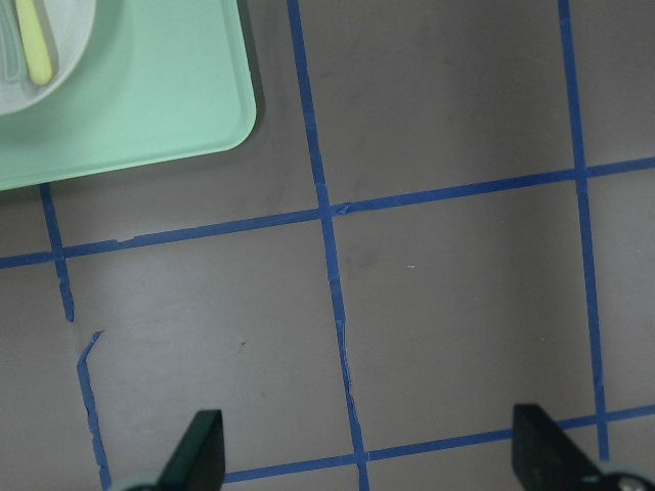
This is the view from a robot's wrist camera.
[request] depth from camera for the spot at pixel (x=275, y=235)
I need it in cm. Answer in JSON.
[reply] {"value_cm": 43.8}
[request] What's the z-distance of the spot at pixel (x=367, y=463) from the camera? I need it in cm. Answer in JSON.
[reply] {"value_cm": 46.7}
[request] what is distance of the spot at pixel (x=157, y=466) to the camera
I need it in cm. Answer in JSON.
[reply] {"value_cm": 46.0}
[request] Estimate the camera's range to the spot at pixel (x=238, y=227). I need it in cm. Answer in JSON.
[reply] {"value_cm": 43.5}
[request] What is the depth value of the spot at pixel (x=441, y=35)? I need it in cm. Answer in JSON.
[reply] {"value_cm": 42.2}
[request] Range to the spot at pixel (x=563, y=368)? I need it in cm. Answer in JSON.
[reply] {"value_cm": 46.3}
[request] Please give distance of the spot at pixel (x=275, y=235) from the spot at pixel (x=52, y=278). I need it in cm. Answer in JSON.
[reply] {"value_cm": 20.9}
